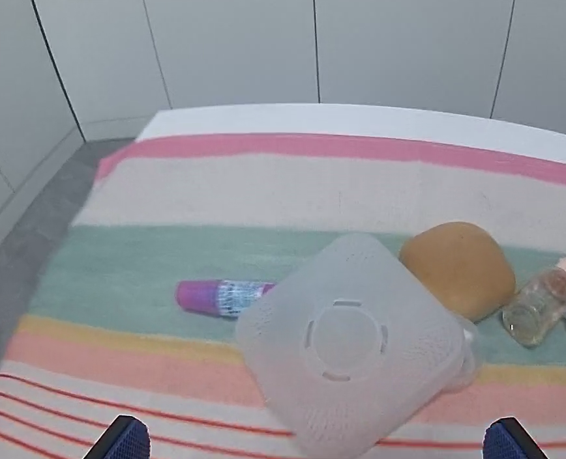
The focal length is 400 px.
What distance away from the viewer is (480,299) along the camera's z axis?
7.33 inches

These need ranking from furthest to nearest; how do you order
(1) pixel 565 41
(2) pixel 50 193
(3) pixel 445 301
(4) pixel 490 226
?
(2) pixel 50 193, (1) pixel 565 41, (4) pixel 490 226, (3) pixel 445 301

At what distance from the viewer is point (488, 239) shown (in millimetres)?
211

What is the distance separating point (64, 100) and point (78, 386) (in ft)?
4.498

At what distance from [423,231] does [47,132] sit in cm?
136.5

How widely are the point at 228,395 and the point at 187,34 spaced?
1076mm

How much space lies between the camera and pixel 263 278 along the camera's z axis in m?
0.227

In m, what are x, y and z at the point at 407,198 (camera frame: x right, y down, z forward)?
(0.084, -0.023, 0.265)

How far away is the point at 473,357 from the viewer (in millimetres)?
166

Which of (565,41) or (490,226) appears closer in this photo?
(490,226)

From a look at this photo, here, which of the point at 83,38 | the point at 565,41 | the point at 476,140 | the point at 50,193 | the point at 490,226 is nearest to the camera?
the point at 490,226

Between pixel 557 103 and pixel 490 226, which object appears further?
pixel 557 103

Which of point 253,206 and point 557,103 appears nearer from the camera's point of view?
point 253,206

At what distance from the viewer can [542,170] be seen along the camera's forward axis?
28.3 cm

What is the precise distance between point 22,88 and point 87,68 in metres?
0.226

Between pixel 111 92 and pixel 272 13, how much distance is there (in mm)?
610

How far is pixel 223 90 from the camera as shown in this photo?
1.125 meters

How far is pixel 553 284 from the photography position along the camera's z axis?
7.19 inches

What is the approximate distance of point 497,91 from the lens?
2.918 ft

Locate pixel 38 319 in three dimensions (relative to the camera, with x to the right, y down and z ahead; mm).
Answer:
(-162, 51, 223)

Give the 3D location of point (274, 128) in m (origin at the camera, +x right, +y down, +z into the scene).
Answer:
(-0.008, -0.090, 0.346)

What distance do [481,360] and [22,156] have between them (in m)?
1.364

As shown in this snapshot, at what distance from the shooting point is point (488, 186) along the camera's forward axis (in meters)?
0.270
